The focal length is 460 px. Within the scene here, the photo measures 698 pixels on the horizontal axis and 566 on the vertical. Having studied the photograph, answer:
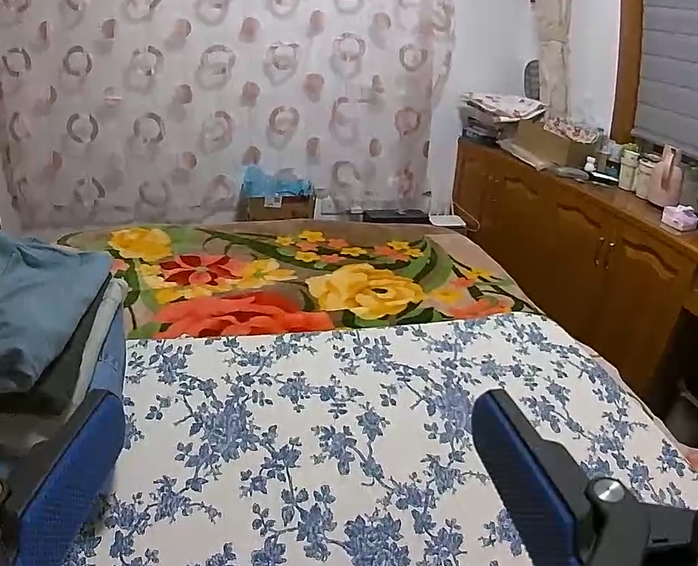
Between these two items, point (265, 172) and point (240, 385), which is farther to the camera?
point (265, 172)

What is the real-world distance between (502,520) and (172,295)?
3.237ft

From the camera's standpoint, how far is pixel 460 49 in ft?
7.06

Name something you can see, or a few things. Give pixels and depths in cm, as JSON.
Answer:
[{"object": "bed", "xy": [456, 289], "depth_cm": 130.0}, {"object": "blue-flowered sheet", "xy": [344, 444], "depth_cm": 38.1}]

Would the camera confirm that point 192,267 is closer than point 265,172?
Yes

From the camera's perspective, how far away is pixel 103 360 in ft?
1.05

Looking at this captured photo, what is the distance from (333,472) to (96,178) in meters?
2.04

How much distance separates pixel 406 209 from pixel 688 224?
4.820 feet

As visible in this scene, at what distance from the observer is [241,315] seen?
3.471 ft

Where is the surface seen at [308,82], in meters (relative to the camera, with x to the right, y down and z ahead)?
(-0.177, -0.950, 2.016)

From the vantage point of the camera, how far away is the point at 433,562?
11.03 inches

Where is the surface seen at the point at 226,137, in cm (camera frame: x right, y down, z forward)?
(-56.2, -68.6, 201.8)

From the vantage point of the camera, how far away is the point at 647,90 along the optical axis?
1.63 meters

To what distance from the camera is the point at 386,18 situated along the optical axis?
1.96 metres

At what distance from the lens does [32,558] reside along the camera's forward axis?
5.5 cm

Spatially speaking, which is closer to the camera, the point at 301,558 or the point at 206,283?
the point at 301,558

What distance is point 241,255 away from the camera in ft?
4.45

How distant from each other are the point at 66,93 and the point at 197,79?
622 mm
